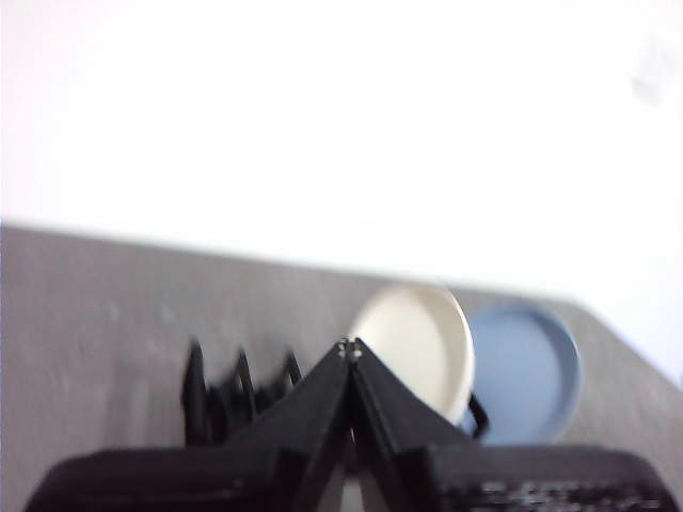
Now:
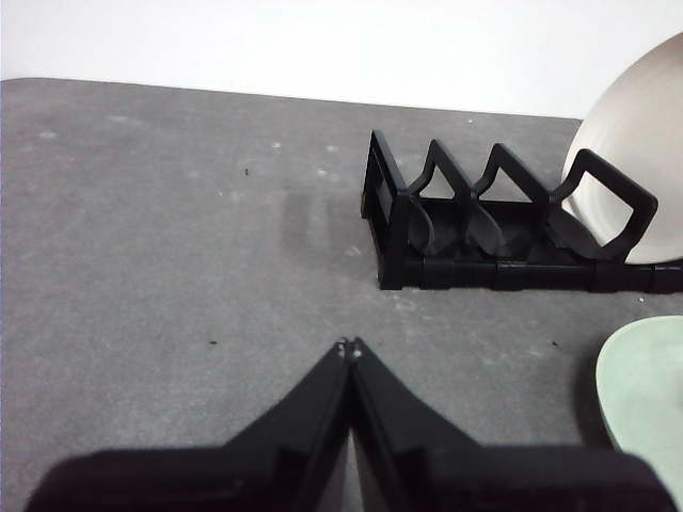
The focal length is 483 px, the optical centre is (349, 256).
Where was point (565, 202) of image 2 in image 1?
hidden
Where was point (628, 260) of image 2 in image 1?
hidden
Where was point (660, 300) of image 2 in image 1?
hidden
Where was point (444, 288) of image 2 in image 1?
hidden
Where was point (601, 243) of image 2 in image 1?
hidden
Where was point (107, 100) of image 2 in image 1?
out of view
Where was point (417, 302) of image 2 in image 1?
hidden
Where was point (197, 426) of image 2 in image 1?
out of view
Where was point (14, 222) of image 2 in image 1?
out of view
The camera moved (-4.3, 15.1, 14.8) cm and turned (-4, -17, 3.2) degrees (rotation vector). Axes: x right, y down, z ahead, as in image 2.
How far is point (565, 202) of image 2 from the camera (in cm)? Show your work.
In image 1: hidden, so can't triangulate
Depth ≈ 45.0 cm
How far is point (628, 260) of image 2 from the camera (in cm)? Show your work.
In image 1: hidden, so can't triangulate
Depth ≈ 36.4 cm
